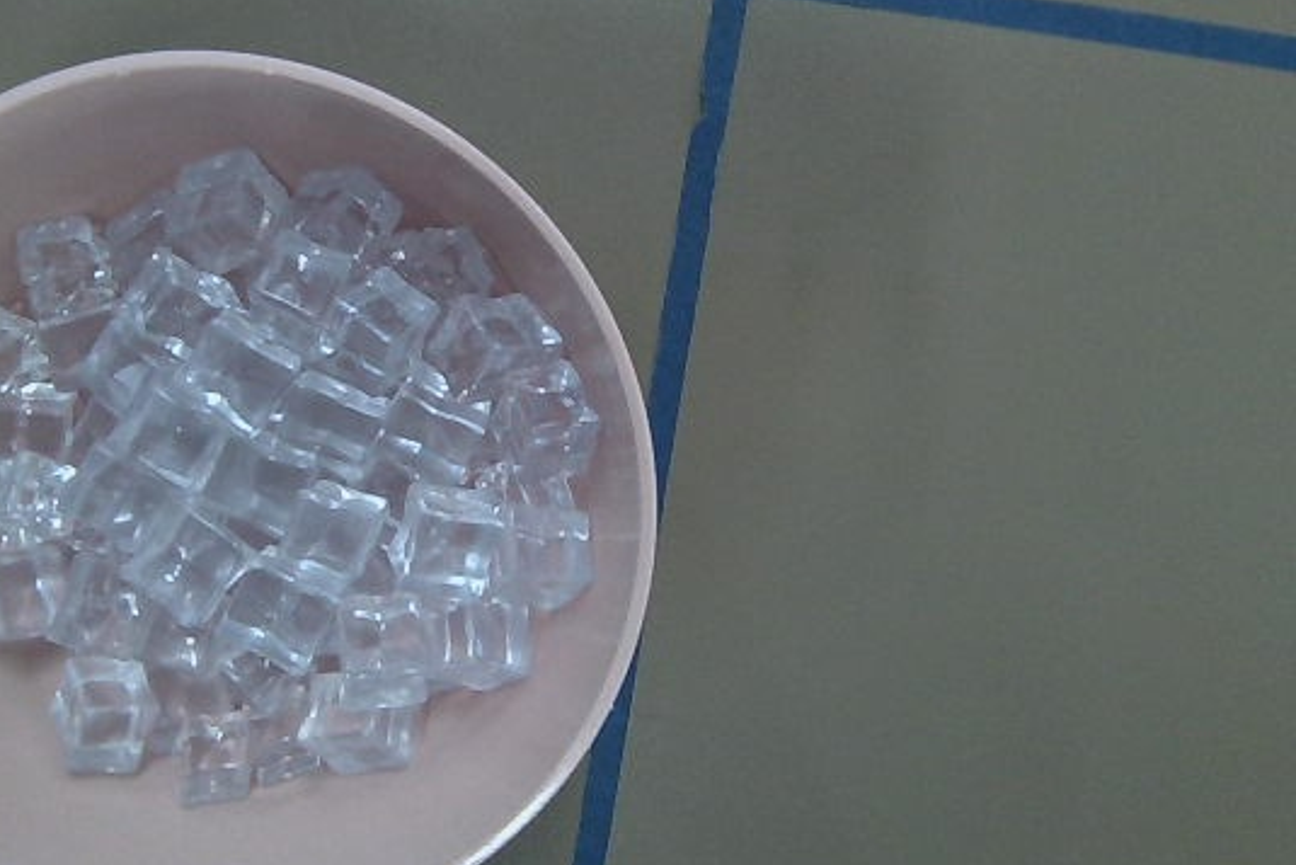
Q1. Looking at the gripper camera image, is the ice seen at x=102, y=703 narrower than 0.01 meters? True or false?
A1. false

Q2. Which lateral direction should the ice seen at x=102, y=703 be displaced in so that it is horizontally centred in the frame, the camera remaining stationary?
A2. right

